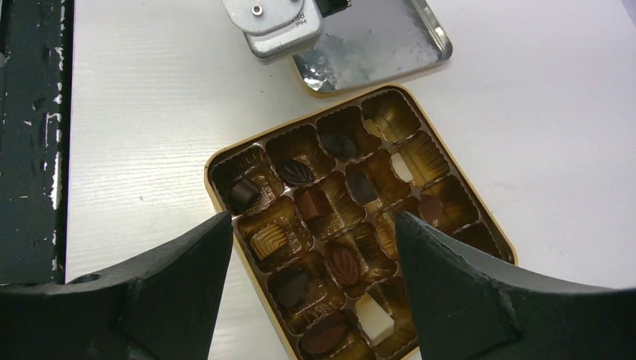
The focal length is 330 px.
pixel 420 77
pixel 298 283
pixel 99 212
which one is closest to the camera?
pixel 298 283

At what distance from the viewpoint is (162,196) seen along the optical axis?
0.859 ft

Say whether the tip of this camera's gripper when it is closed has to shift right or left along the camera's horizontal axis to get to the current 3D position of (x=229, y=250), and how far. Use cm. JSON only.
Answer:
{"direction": "left", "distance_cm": 3.6}

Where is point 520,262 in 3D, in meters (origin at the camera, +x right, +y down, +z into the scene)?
(0.194, 0.077, 0.305)

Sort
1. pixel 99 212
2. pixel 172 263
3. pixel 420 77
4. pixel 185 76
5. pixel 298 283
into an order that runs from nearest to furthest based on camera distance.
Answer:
1. pixel 172 263
2. pixel 298 283
3. pixel 99 212
4. pixel 185 76
5. pixel 420 77

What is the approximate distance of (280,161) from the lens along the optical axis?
259 millimetres

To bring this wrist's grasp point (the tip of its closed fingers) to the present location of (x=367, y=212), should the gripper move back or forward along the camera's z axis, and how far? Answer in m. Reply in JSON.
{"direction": "forward", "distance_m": 0.084}

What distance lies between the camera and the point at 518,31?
40.4 cm

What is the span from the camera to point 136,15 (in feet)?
1.011

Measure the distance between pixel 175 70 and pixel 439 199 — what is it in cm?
26.1

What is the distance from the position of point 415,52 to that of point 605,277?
300mm

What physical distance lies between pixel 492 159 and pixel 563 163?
90 mm

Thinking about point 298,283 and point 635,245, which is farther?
point 635,245

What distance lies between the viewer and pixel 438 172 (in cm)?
26.4

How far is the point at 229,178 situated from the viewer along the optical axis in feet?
0.778

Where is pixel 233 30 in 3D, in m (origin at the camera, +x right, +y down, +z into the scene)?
(-0.083, -0.152, 0.324)

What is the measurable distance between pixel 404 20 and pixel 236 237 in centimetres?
31.4

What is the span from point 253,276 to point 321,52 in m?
0.239

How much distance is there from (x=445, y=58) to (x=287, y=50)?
0.262 metres

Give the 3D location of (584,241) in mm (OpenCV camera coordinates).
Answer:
(273, 62, 327)

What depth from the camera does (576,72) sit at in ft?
1.321

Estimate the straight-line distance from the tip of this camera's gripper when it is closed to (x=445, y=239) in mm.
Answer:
62

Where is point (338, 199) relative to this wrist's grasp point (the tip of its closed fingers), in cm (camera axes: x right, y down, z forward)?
(1.9, -0.3, 9.7)

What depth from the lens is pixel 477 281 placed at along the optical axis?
74mm

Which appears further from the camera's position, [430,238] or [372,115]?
[372,115]

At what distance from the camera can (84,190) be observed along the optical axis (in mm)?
252
